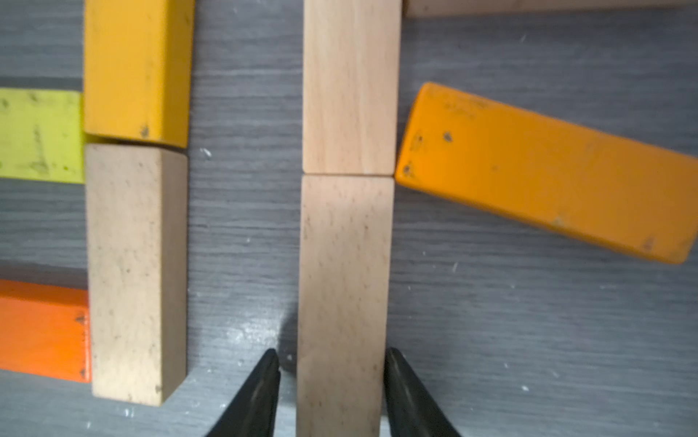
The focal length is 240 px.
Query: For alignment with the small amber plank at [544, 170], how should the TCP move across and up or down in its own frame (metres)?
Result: 0.061 m right, then 0.068 m up
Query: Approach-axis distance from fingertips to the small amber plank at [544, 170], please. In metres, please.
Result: 0.009 m
